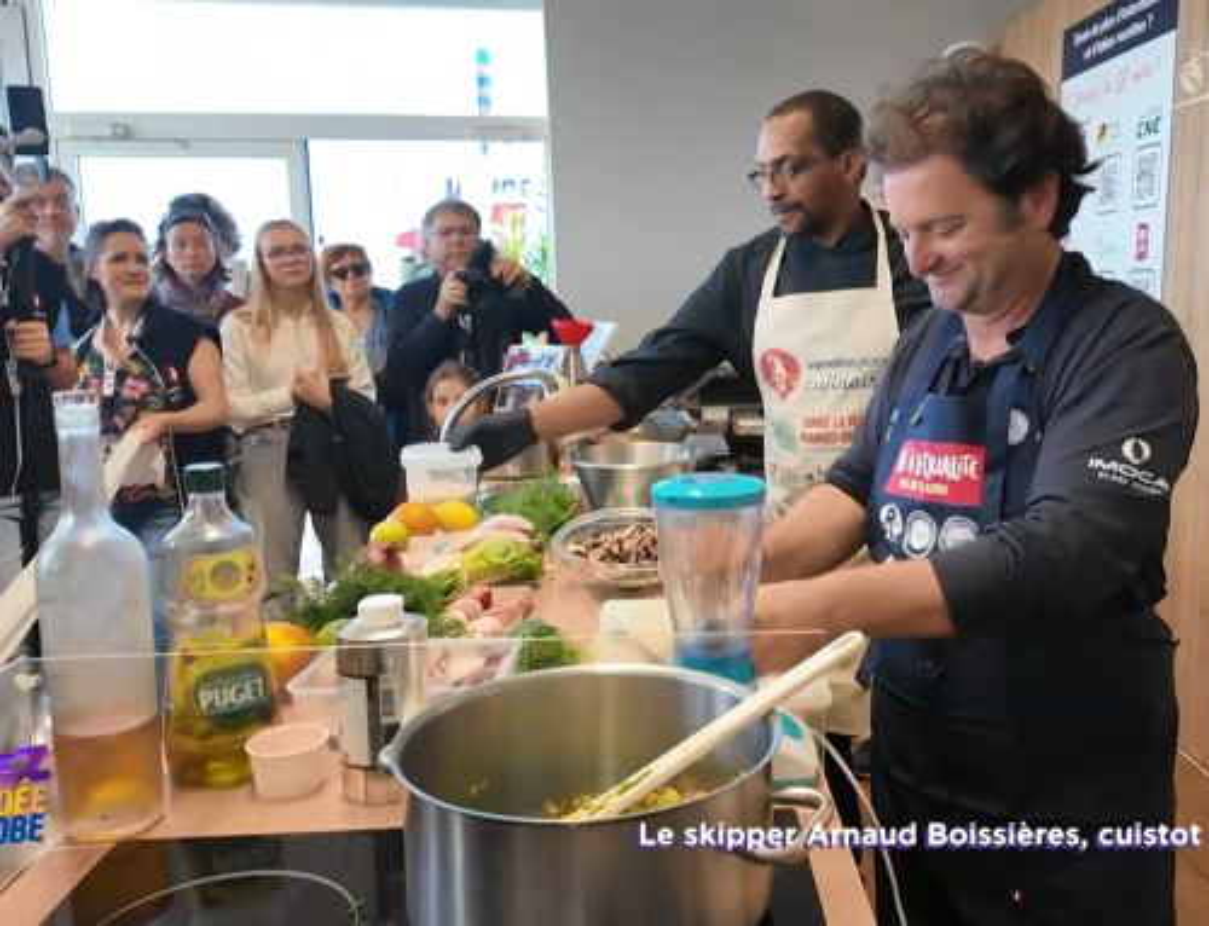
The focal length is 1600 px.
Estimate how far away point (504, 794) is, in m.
1.253
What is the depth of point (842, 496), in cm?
176.7
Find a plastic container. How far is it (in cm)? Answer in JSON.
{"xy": [213, 639], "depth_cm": 136.6}
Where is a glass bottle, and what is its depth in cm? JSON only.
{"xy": [97, 644], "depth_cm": 129.8}
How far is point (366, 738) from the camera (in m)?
1.330
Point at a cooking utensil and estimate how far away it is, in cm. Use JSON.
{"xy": [721, 728], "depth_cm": 115.2}
